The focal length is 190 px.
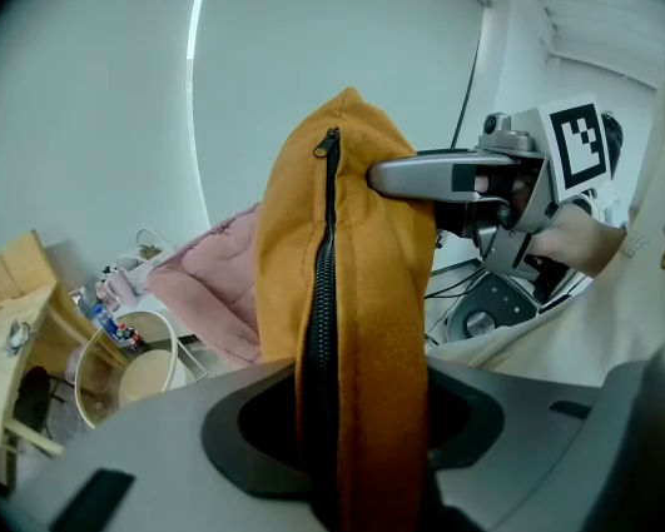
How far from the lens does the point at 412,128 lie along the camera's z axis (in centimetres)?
100.3

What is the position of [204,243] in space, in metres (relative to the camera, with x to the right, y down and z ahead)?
(-0.398, -0.070, 0.535)

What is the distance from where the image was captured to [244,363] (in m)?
0.43

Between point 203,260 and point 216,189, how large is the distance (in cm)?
50.1

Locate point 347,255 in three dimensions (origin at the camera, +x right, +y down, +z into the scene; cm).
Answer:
(0.8, -0.6, 10.4)

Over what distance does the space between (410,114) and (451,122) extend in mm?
441

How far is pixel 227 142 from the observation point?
71.3 cm

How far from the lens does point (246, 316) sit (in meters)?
0.61

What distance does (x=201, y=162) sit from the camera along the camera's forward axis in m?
0.71

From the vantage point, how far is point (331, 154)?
12.3 centimetres

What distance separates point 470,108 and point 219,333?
79.73 inches

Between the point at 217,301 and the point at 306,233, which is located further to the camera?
the point at 217,301

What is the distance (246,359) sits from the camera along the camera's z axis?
0.44 meters

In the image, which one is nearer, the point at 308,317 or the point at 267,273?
the point at 308,317

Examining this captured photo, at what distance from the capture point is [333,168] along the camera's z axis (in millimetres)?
121

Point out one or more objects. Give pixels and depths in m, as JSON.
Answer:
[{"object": "pink seat", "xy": [203, 288], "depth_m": 0.489}]

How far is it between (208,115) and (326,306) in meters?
0.99

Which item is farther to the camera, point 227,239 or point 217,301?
point 227,239
